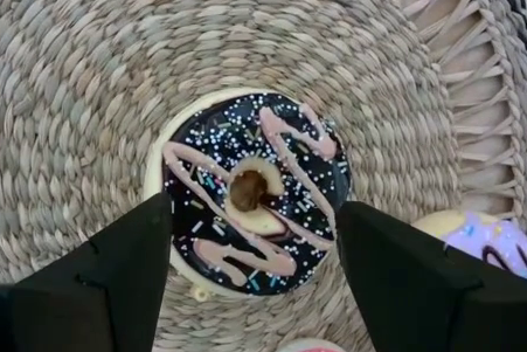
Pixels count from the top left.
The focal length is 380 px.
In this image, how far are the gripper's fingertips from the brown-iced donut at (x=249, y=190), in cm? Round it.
4cm

